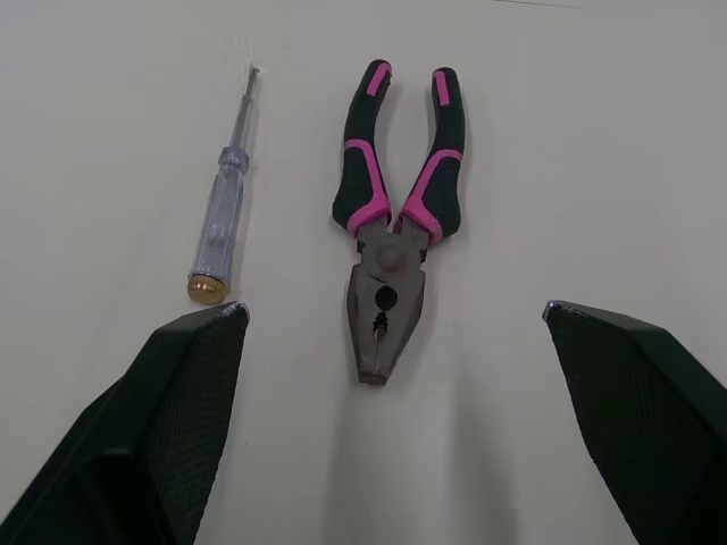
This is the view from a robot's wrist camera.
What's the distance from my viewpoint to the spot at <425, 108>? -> about 0.21 meters
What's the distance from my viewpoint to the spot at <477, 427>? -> about 0.14 meters
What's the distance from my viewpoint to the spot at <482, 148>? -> about 0.20 meters
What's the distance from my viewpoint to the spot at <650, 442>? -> about 0.07 meters
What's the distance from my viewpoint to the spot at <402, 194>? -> about 0.19 meters
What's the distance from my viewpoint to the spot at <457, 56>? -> about 0.23 meters
